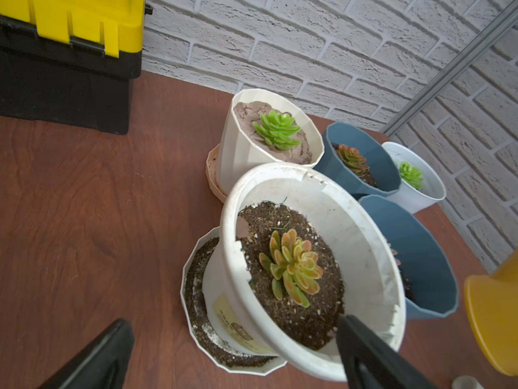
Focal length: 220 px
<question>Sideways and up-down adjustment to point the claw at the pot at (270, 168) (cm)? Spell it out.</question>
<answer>Right by three centimetres, then up by two centimetres.</answer>
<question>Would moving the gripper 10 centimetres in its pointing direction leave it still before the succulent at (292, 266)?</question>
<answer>Nope.</answer>
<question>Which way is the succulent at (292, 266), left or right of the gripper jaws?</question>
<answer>Right.</answer>
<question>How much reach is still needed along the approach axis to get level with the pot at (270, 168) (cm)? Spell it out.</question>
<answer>Thirteen centimetres.</answer>
